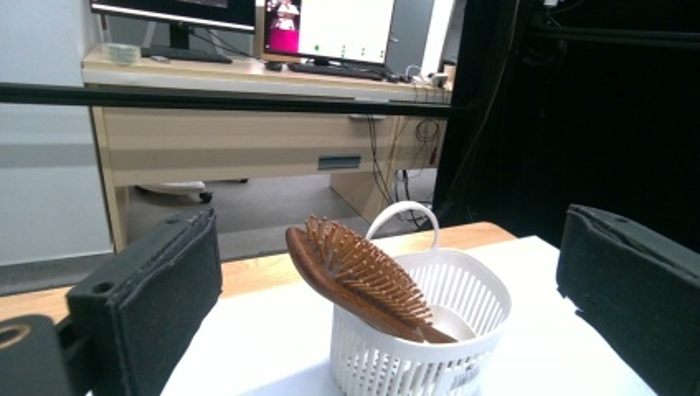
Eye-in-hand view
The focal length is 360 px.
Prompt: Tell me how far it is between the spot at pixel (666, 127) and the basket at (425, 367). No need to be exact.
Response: That's roughly 49 inches.

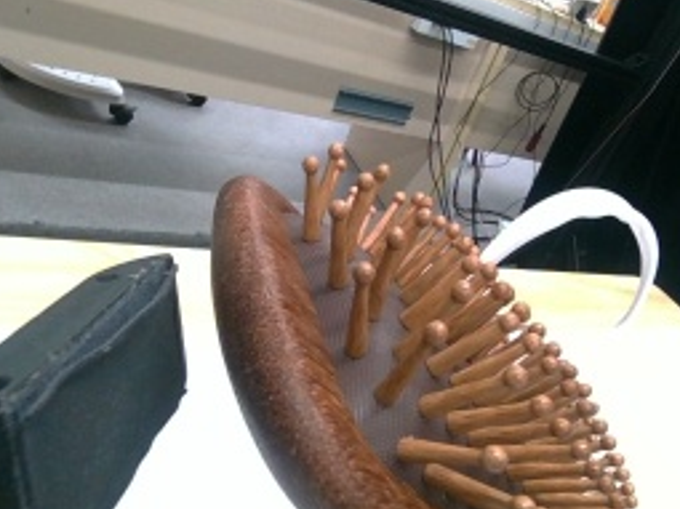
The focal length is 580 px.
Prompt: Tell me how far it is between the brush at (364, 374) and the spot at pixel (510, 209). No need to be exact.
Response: That's roughly 75 inches.

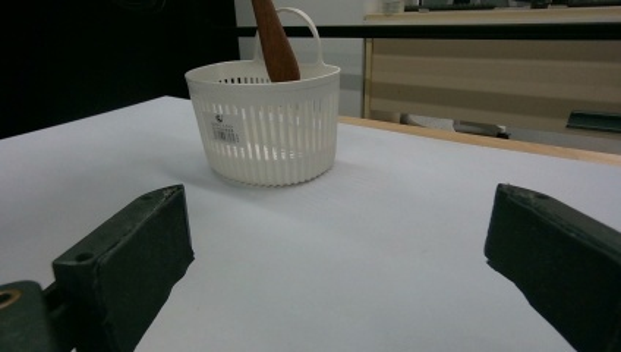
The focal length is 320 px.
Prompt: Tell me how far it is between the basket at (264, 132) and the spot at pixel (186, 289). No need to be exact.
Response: That's roughly 6 inches.

